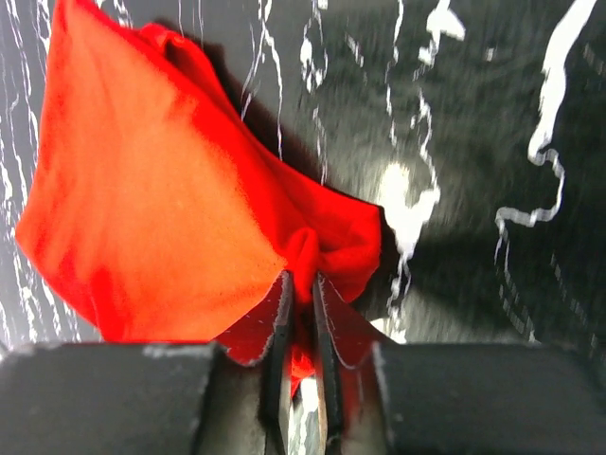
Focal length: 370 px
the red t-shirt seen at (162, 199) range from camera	8.0 inches
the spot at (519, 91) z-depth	4.5 inches
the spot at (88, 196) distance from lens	9.8 inches
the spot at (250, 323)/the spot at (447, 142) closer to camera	The spot at (250, 323)
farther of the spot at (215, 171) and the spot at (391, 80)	The spot at (215, 171)
